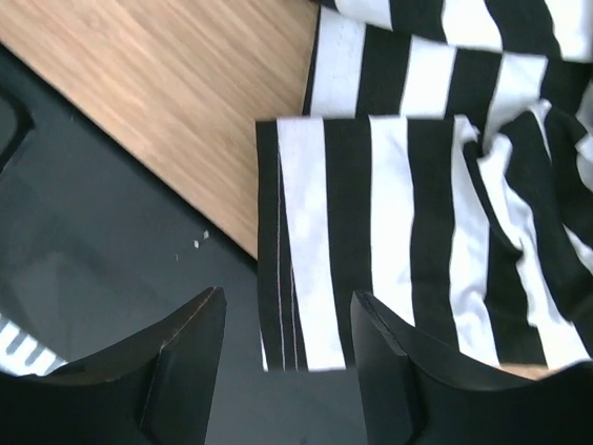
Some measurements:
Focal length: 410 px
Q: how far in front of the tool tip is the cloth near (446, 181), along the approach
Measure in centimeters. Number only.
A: 5.5
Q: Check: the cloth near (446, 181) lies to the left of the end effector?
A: No.
